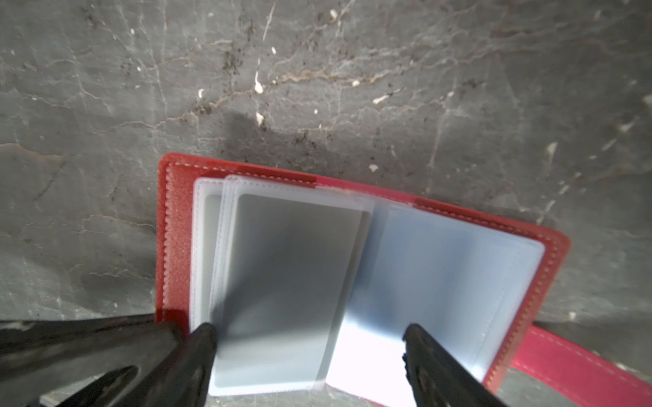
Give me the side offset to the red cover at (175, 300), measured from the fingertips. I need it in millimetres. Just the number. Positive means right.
-56
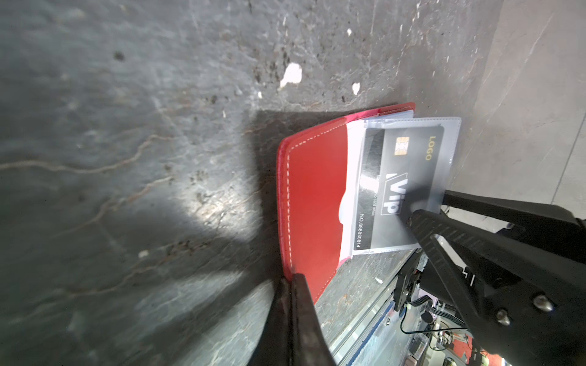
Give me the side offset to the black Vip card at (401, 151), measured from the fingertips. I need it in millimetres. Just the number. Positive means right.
69
